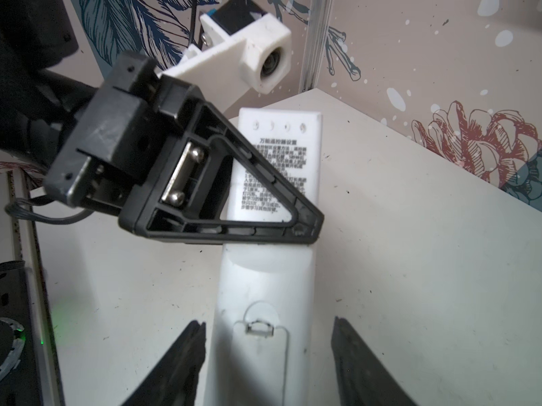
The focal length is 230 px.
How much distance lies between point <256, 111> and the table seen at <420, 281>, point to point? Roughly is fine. Best guess: 13 inches.
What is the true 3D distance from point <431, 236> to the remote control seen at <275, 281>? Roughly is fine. My estimate is 14 inches.
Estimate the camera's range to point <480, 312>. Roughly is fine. Somewhere near 12 inches.
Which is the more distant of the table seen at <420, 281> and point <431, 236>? point <431, 236>
